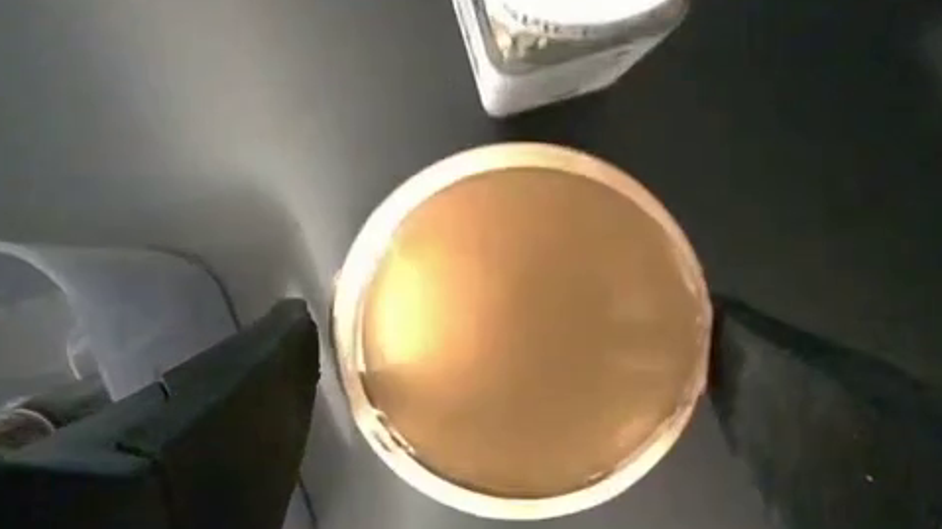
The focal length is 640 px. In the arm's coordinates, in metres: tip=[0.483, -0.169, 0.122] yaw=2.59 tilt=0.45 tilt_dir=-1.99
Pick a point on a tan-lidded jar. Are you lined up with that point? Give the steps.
Tan-lidded jar: at (524, 323)
Going straight down, the gripper lands at: (509, 331)
Error right in the image ≈ 0.002 m
Error up in the image ≈ 0.001 m
Image right, in the arm's axes = (cos(yaw), sin(yaw)) = (cos(2.59), sin(2.59)) = (-0.852, 0.524)
Image up, in the arm's axes = (-sin(yaw), cos(yaw)) = (-0.524, -0.852)
Move = error right × image right + error up × image up = 0.002 × (-0.852, 0.524) + 0.001 × (-0.524, -0.852) = (-0.002, 0.000) m
Target = tip + move = (0.483, -0.169) + (-0.002, 0.000) = (0.481, -0.169) m
Distance to move = √((-0.002)² + 0.000²) = 0.002 m
Lined up (within 0.02 m)? 0.002 < 0.02, so yes
